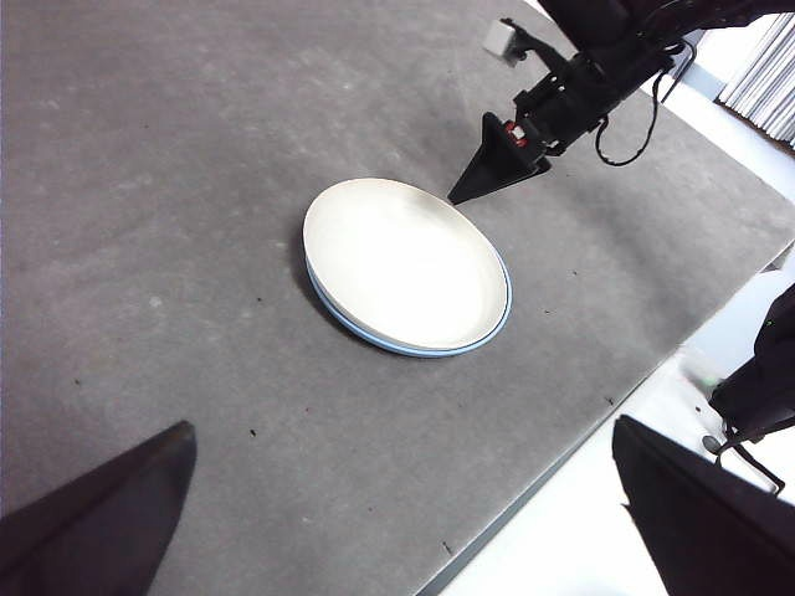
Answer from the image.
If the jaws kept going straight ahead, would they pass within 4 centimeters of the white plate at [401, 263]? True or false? False.
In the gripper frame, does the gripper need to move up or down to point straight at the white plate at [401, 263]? Down.
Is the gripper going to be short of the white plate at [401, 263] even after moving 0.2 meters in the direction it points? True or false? True.
